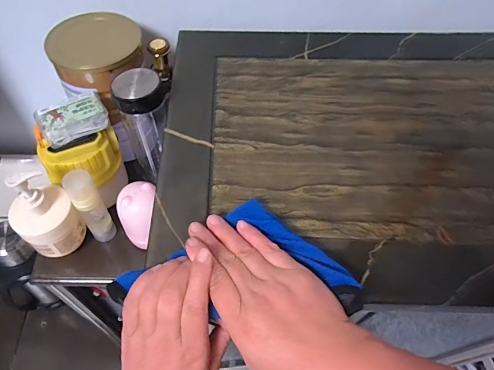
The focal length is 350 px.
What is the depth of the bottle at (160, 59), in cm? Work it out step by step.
Opposite edges: (160, 38), (163, 80)
Real size ≈ 6.5 cm
Size in pixels = √((163 − 160)² + (80 − 38)²) = 42 px
Depth = focal length × real size ÷ size in pixels = 350 × 6.5 ÷ 42 = 54.2 cm
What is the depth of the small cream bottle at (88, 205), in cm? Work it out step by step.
Opposite edges: (70, 171), (111, 240)
Real size ≈ 10.8 cm
Size in pixels = √((111 − 70)² + (240 − 171)²) = 80 px
Depth = focal length × real size ÷ size in pixels = 350 × 10.8 ÷ 80 = 47.3 cm
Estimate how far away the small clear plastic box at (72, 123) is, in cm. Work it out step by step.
Opposite edges: (40, 133), (104, 106)
Real size ≈ 9.0 cm
Size in pixels = √((104 − 40)² + (133 − 106)²) = 69 px
Depth = focal length × real size ÷ size in pixels = 350 × 9.0 ÷ 69 = 45.7 cm
